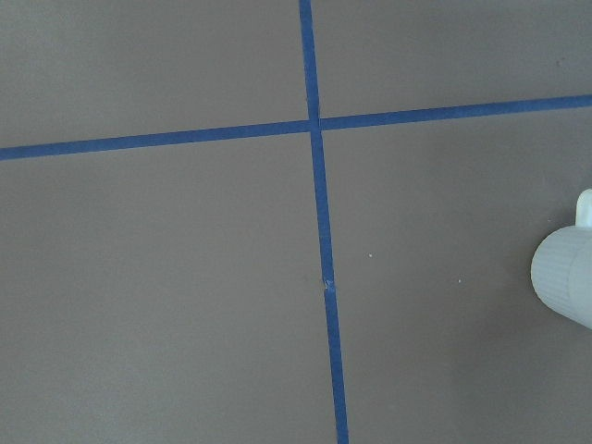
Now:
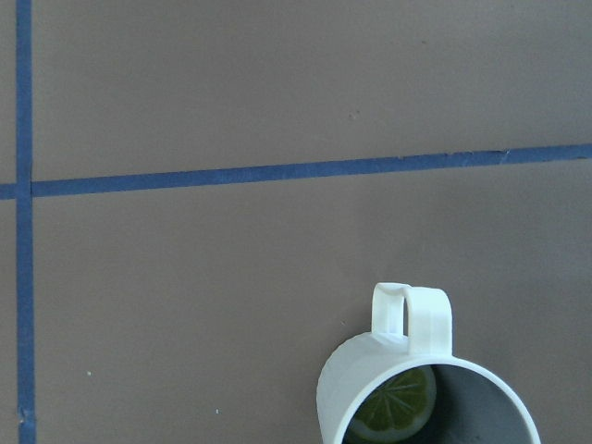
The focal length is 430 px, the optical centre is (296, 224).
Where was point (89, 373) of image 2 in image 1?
[370, 255]
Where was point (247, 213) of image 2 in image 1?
[479, 139]
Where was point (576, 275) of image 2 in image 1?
out of view
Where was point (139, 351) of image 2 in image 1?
[404, 240]
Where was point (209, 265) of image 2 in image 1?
[452, 179]
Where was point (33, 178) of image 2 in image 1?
[321, 116]
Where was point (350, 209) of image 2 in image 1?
[555, 135]
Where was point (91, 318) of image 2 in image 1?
[369, 218]
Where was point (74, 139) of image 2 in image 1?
[349, 85]
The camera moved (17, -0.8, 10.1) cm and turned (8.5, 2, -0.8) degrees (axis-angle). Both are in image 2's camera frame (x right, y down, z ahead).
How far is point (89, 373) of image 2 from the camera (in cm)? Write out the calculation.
In image 1: (370, 255)
Lens distortion: small
Without the rotation = (370, 255) rotated by (-8.5, -2, 0.8) degrees = (355, 321)
Shift in x = 355 − 89 = 266 px
Pixels from centre = 355 − 296 = 59 px
Depth = (focal length × move right − pixels from centre × move ahead) ÷ shift = (430 × 17 − 59 × 10.1) ÷ 266 = (7310 − 595.9) ÷ 266 = 6714.1 ÷ 266 = 25.2 cm
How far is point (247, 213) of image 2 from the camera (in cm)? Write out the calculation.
In image 1: (479, 139)
Lens distortion: small
Without the rotation = (479, 139) rotated by (-8.5, -2, 0.8) degrees = (459, 207)
Shift in x = 459 − 247 = 212 px
Pixels from centre = 459 − 296 = 163 px
Depth = (focal length × move right − pixels from centre × move ahead) ÷ shift = (430 × 17 − 163 × 10.1) ÷ 212 = (7310 − 1646.3) ÷ 212 = 5663.7 ÷ 212 = 26.7 cm
